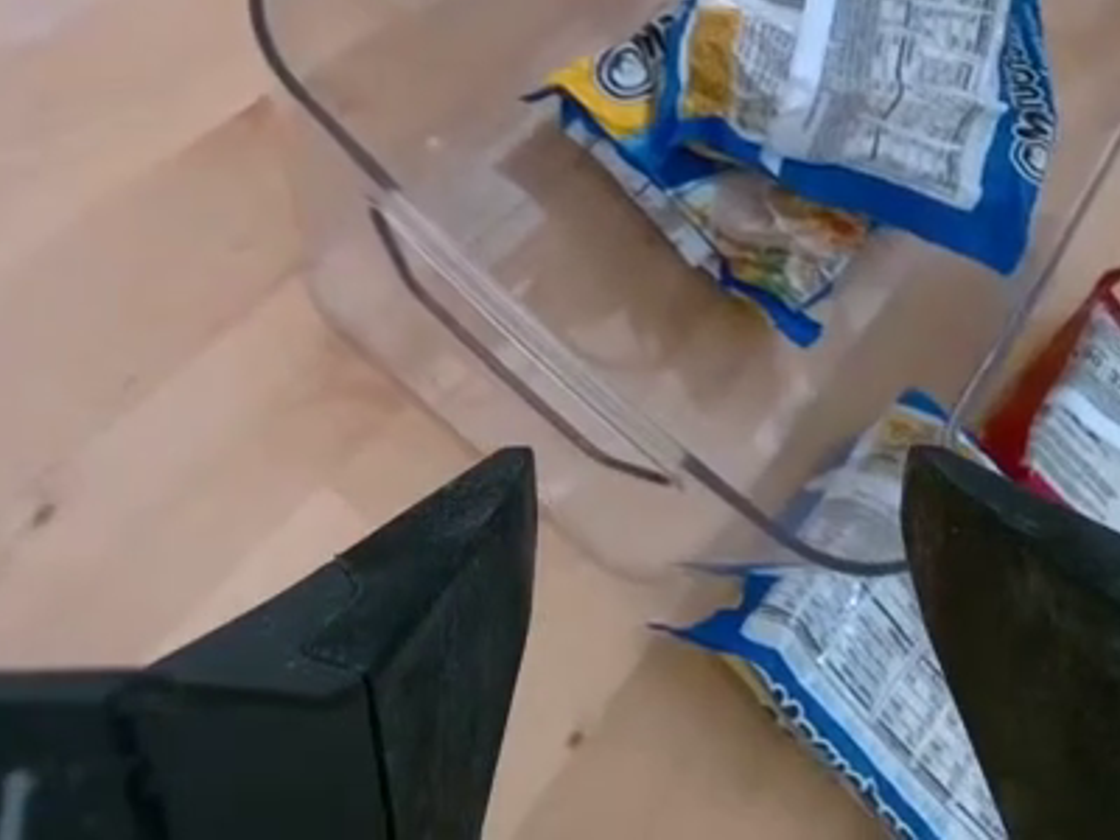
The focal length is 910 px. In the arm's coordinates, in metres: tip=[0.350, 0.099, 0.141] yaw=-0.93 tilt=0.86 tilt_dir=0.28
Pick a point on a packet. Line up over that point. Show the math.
Packet: pixel (852, 46)
Spot straight below the gripper: (476, 646)
Gap right in the image ≈ 0.078 m
Gap up in the image ≈ 0.159 m
Image right, in the arm's axes = (cos(yaw), sin(yaw)) = (cos(-0.93), sin(-0.93)) = (0.598, -0.802)
Image up, in the arm's axes = (-sin(yaw), cos(yaw)) = (0.802, 0.598)
Move = gap right × image right + gap up × image up = 0.078 × (0.598, -0.802) + 0.159 × (0.802, 0.598) = (0.174, 0.033) m
Target = tip + move = (0.350, 0.099) + (0.174, 0.033) = (0.524, 0.132) m
Distance to move = √(0.174² + 0.033²) = 0.177 m
Lined up already (within 0.02 m)? 0.177 ≥ 0.02, so no
